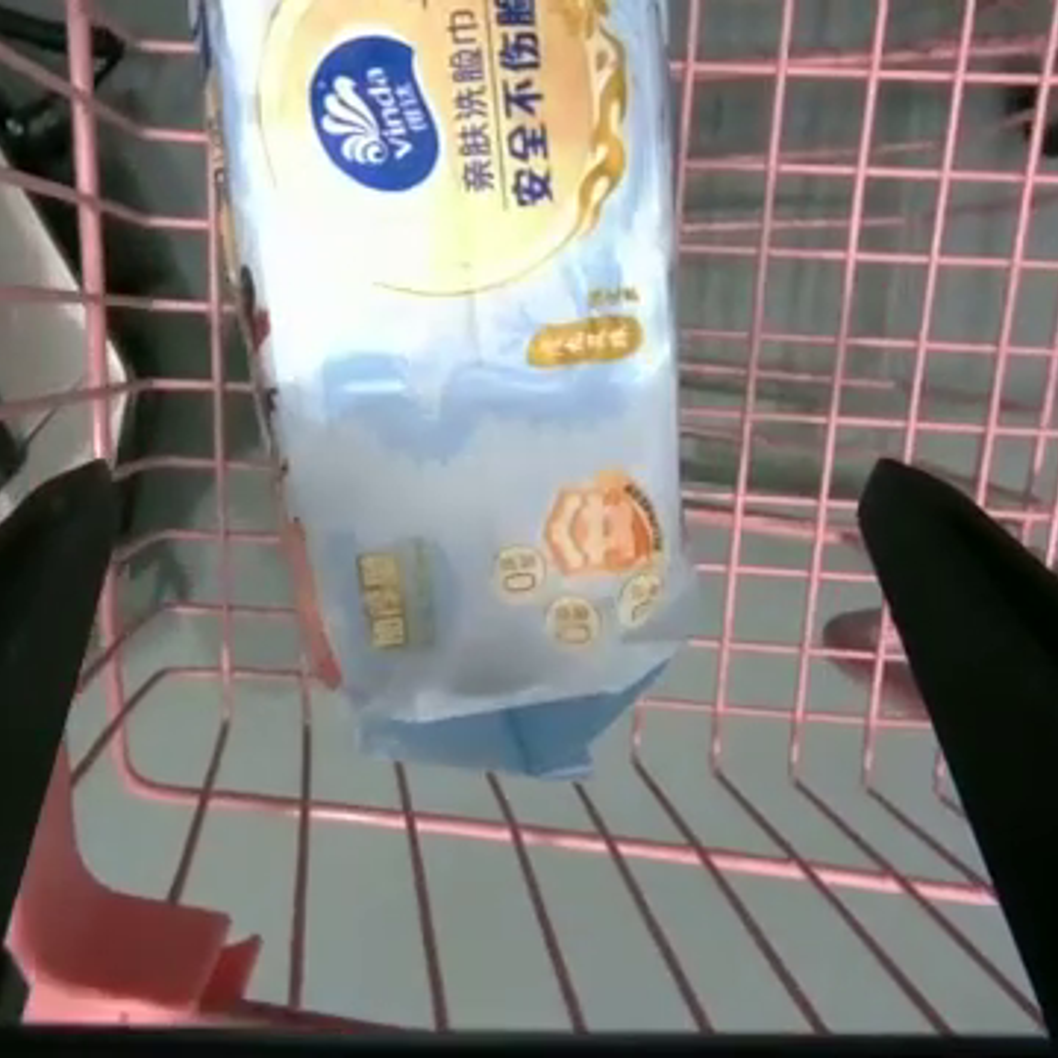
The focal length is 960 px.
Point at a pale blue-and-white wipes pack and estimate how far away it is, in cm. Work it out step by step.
Pixel: (456, 351)
Endpoints: (272, 395), (677, 372)
Apparent size = sqrt((677 - 272)^2 + (395 - 372)^2) = 406 px
True size: about 7.1 cm
Depth = focal length * true size / apparent size = 960 * 7.1 / 406 = 16.8 cm
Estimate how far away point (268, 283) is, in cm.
16.6
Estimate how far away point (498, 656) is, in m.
0.179
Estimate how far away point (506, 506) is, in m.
0.172
